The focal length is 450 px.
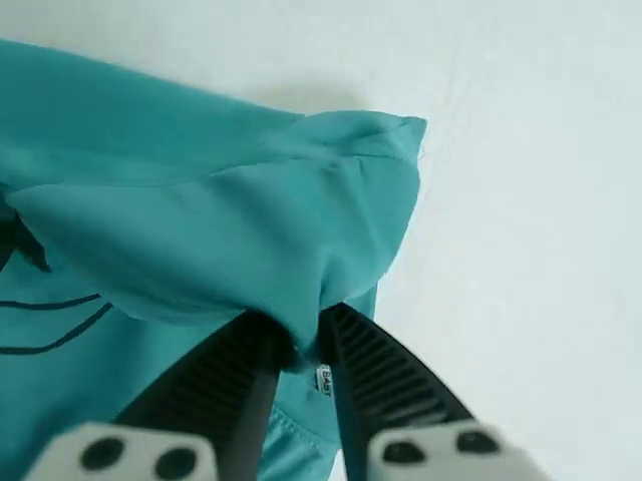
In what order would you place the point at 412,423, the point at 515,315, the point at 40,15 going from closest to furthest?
1. the point at 412,423
2. the point at 40,15
3. the point at 515,315

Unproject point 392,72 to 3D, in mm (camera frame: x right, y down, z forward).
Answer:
(31, -84, 226)

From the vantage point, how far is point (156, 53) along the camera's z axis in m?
0.20

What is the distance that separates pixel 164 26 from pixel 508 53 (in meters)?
0.17

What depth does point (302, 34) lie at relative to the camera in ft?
0.71

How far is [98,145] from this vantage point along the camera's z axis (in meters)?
0.18

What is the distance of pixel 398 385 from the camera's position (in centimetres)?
9.4

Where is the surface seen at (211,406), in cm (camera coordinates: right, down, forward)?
(-2.3, 3.2, 8.8)

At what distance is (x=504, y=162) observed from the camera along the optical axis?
0.24 m

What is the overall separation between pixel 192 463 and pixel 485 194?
0.20 meters

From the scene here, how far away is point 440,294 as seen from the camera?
0.23 meters

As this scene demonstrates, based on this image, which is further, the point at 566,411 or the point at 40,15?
the point at 566,411

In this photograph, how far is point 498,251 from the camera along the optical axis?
0.24 meters

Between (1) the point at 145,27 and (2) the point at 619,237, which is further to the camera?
(2) the point at 619,237

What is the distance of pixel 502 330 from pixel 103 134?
0.689 feet

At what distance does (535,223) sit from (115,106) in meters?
0.21

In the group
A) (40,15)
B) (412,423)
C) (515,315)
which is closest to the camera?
(412,423)

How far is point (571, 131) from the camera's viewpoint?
0.24m

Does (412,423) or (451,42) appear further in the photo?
(451,42)

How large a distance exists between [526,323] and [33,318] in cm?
22.9

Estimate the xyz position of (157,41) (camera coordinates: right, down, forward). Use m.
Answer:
(-0.078, -0.090, 0.205)

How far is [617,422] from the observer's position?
25.3cm

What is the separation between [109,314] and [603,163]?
25.7 cm
